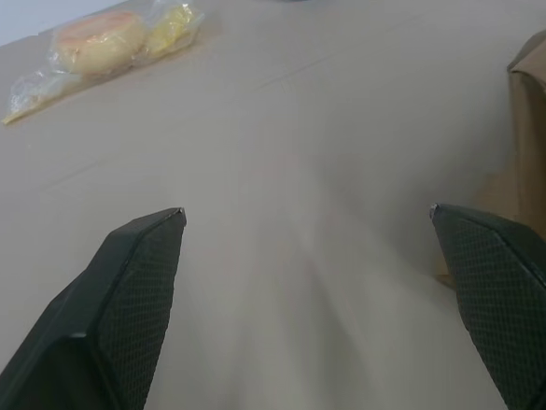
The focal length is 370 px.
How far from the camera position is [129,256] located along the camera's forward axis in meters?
0.068

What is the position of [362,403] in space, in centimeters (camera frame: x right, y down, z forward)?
(3.1, 6.9, 12.7)

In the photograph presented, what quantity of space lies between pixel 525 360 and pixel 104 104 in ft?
1.175

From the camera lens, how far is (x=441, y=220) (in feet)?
0.318

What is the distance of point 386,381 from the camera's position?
0.427 ft

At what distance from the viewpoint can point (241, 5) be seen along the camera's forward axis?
17.78 inches

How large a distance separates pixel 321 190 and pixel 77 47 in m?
0.291

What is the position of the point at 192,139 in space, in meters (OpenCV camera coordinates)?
(-0.058, -0.048, 0.267)

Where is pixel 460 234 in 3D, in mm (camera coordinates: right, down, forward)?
(45, 7, 86)

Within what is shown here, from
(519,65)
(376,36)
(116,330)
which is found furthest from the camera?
(376,36)

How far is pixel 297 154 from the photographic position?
232mm

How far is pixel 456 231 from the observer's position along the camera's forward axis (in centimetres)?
8.8

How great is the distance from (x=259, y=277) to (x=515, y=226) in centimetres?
11.9

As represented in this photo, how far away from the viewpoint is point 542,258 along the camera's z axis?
65 mm

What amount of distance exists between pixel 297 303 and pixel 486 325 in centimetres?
9.4

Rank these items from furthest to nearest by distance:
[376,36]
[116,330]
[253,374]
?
[376,36] → [253,374] → [116,330]

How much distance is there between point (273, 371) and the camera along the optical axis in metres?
0.143

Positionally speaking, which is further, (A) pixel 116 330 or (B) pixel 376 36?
(B) pixel 376 36

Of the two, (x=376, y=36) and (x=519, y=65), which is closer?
(x=519, y=65)

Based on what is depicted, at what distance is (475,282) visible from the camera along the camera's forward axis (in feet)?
0.262

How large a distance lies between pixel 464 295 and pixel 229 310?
0.105 m

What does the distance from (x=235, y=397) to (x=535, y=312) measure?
110mm
